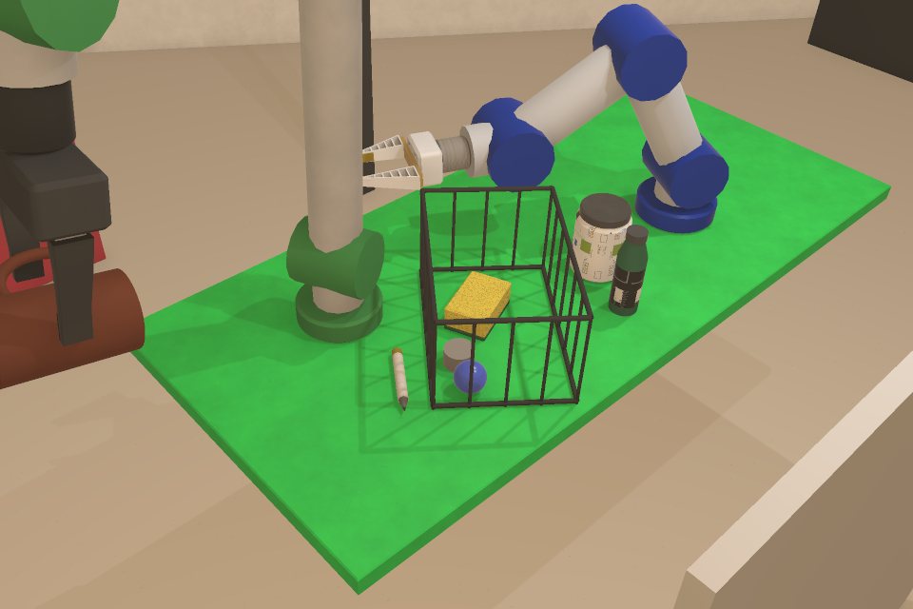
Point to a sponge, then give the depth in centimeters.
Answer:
[477,304], 126.9 centimeters

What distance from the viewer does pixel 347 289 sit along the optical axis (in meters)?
1.20

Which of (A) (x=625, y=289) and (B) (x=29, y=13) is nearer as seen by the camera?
(B) (x=29, y=13)

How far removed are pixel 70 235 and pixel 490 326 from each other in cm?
72.1

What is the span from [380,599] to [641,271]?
3.537 ft

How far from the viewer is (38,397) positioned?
2.40m

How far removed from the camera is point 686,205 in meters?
1.45

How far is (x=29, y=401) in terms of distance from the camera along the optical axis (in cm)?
239.3

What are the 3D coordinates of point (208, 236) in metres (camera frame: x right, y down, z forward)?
(-0.811, -0.223, 2.975)

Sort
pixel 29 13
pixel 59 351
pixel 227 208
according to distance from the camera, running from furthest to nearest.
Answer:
pixel 227 208 > pixel 59 351 > pixel 29 13

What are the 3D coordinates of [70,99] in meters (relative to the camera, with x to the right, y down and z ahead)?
(-0.271, -0.144, 0.639)

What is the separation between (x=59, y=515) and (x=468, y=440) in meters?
1.41

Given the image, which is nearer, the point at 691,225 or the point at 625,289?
the point at 625,289

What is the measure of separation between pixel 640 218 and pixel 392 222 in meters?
0.41

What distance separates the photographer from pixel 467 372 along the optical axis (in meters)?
1.16

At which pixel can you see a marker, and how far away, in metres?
(399, 377), 1.188 metres

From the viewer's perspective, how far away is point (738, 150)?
66.63 inches

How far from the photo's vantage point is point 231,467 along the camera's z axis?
2.25 meters

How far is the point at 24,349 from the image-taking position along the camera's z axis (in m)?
0.68
